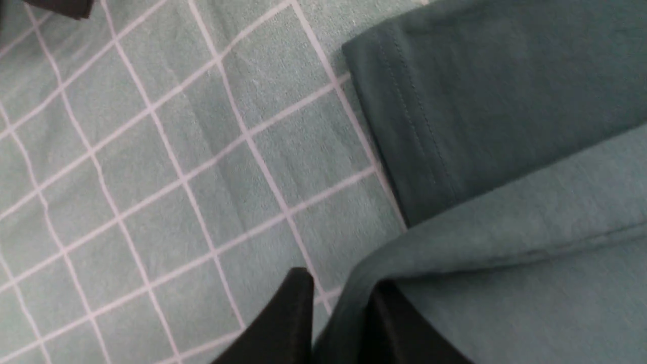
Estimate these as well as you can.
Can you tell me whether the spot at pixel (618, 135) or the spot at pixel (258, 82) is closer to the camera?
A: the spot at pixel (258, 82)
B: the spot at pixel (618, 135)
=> B: the spot at pixel (618, 135)
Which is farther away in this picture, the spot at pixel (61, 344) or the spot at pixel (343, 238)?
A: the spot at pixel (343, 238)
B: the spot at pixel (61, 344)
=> B: the spot at pixel (61, 344)
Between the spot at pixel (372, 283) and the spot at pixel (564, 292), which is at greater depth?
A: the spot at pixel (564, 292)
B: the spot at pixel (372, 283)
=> A: the spot at pixel (564, 292)
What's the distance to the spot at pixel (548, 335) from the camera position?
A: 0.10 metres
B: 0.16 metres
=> B: 0.16 metres
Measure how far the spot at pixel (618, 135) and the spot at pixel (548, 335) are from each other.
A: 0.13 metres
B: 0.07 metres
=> B: 0.07 metres
